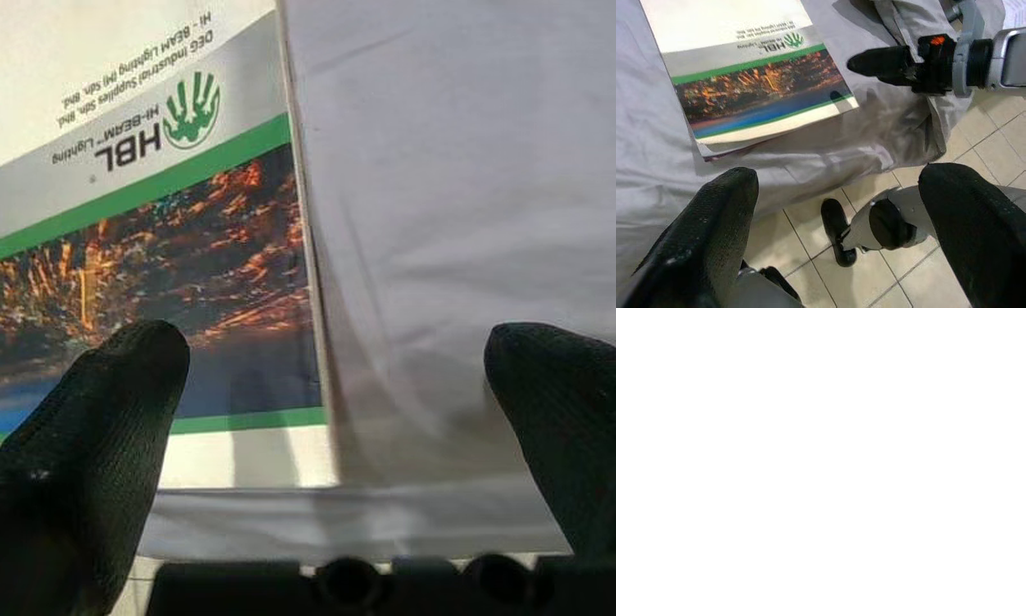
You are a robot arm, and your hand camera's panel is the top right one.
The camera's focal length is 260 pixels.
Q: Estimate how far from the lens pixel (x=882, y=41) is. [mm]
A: Its depth is about 380 mm.
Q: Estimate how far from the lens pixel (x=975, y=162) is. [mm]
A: Its depth is about 970 mm.
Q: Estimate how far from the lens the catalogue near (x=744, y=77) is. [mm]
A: Its depth is about 301 mm.
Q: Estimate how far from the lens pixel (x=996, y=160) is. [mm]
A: Its depth is about 1004 mm.
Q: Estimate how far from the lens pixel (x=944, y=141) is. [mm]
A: Its depth is about 482 mm.
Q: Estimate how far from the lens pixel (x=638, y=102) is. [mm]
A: Its depth is about 259 mm.
